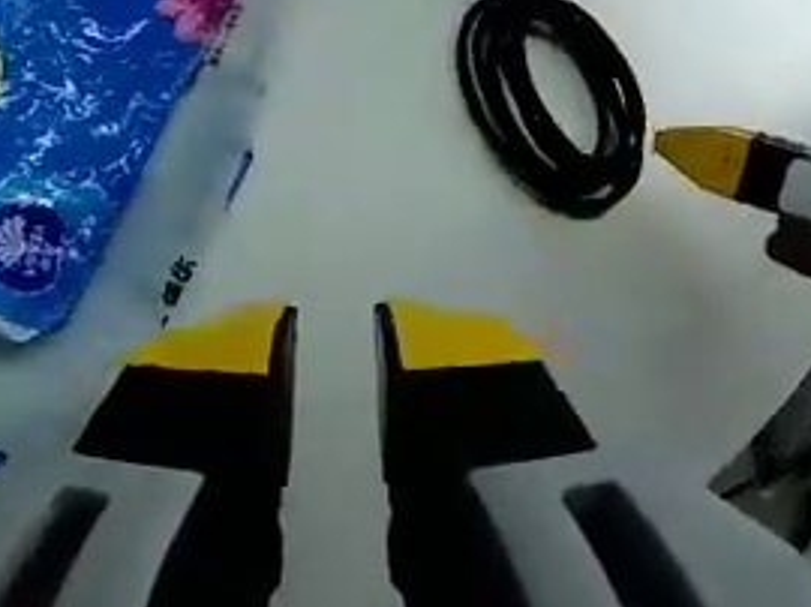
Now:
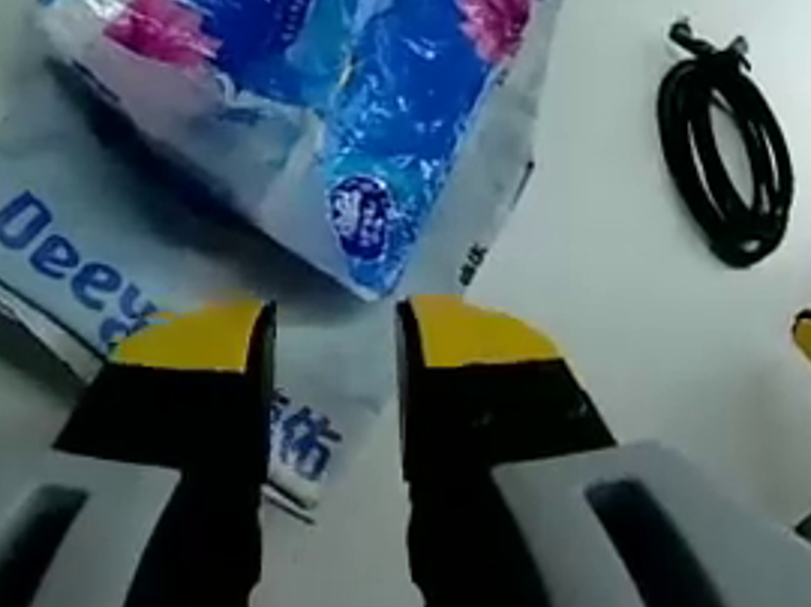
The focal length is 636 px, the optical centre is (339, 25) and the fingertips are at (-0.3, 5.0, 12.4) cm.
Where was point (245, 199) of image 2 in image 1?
out of view
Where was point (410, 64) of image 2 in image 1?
[89, 59]
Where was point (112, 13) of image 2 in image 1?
out of view
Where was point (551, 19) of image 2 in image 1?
out of view
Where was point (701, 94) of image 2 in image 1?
[512, 32]
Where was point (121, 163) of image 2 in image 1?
out of view
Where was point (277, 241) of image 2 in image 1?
out of view
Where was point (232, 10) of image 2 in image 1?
out of view
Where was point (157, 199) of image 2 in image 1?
out of view
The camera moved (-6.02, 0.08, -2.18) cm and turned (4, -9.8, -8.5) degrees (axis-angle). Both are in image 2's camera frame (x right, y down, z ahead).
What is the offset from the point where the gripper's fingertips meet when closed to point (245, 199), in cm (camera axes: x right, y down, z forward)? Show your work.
In image 1: out of view, so can't triangulate
Estimated depth ≈ 12.5 cm
Right of the camera ≈ -1.9 cm
Down from the camera ≈ 3.6 cm
Offset = (right, down, depth) − fingertips = (-1.9, 3.6, 12.5) − (-0.3, 5.0, 12.4) = (-1.6, -1.4, 0.1) cm
Would closing now pinch that exact spot? maybe
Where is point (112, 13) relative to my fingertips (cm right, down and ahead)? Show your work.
In image 1: out of view, so can't triangulate
Estimated depth ≈ 13.9 cm
Right of the camera ≈ -5.2 cm
Down from the camera ≈ -0.3 cm
Offset = (right, down, depth) − fingertips = (-5.2, -0.3, 13.9) − (-0.3, 5.0, 12.4) = (-4.9, -5.3, 1.5) cm
Would closing now pinch that exact spot? no
